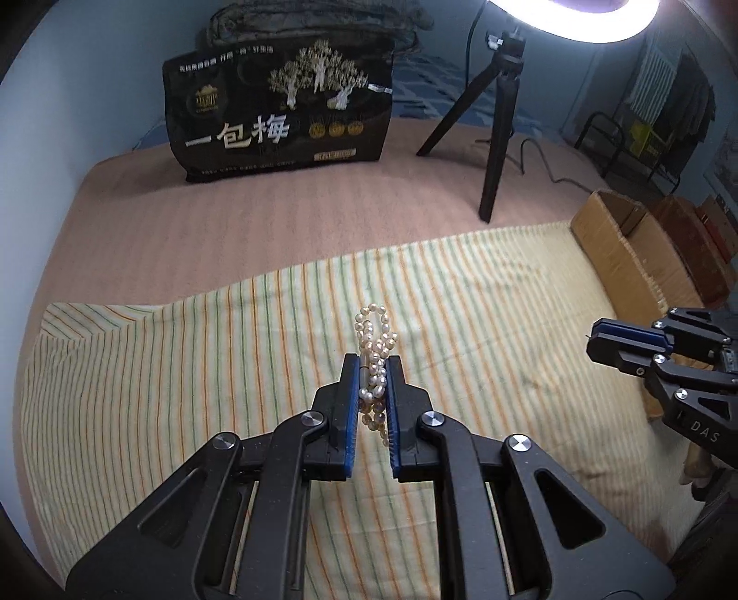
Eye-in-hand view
the black tripod at 498,139 minus the striped cloth at 185,369 depth:
3 in
the black snack bag at 282,116 camera depth:
9 in
line length the black snack bag at 282,116 to the black tripod at 498,139:
9 in
pixel 250,213 camera range:
10 in
viewer distance to pixel 234,377:
6 in
depth at pixel 536,418:
6 in
which nearer pixel 277,454 vs pixel 282,165:
Pixel 277,454
